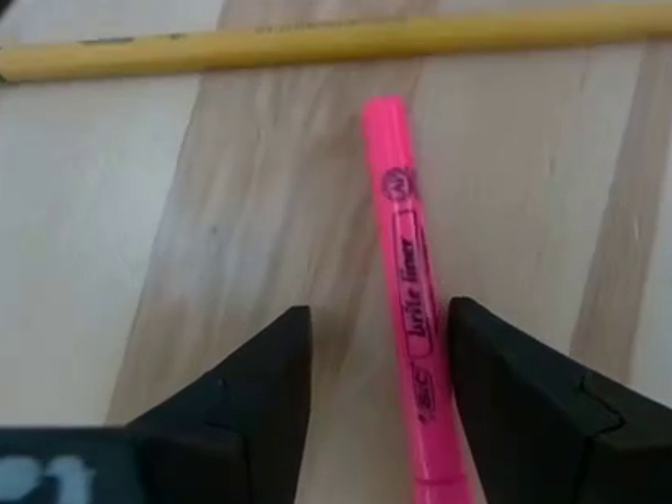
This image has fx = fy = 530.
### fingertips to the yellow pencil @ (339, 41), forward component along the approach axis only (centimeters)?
0.6 cm ahead.

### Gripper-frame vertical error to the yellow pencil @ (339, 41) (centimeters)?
Move 5.6 cm up.

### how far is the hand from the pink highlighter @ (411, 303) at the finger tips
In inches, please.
0.7 in, roughly.

